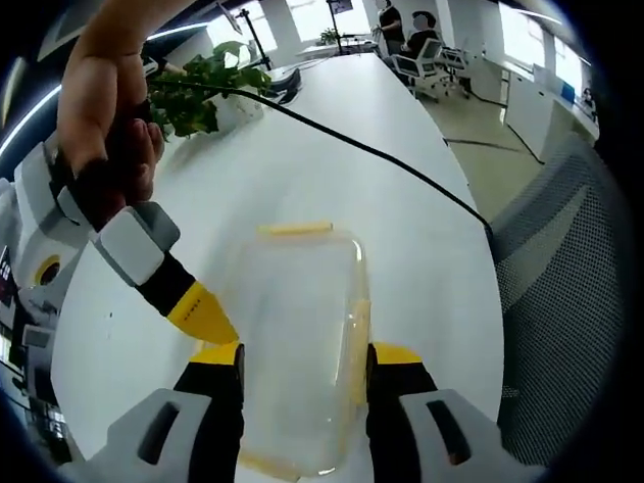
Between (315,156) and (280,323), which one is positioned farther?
(315,156)

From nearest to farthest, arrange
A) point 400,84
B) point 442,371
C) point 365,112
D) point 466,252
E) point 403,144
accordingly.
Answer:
point 442,371, point 466,252, point 403,144, point 365,112, point 400,84

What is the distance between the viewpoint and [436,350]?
0.155 m

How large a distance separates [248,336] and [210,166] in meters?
0.399

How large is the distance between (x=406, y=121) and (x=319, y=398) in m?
0.482

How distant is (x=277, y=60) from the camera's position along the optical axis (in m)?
2.569

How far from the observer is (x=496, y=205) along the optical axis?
1148 mm

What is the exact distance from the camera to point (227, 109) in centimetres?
49.3

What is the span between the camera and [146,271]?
0.068 m

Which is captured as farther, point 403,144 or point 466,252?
point 403,144

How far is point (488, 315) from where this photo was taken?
157 millimetres

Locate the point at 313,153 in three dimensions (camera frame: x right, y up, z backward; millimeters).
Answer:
(-14, 153, -356)

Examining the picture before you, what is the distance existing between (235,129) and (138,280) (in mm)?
614

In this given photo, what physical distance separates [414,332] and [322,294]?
0.098m

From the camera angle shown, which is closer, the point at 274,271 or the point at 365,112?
the point at 274,271

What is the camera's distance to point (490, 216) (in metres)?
1.121

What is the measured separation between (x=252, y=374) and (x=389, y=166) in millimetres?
319

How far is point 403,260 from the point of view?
213mm

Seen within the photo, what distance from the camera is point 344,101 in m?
0.486

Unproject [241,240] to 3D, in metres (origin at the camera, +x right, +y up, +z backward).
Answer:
(-0.108, 0.002, -0.277)

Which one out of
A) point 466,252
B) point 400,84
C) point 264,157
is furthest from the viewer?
point 400,84

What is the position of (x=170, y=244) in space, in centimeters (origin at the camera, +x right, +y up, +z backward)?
(-7.1, -0.1, -8.4)

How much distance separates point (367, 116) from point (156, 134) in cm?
42.2
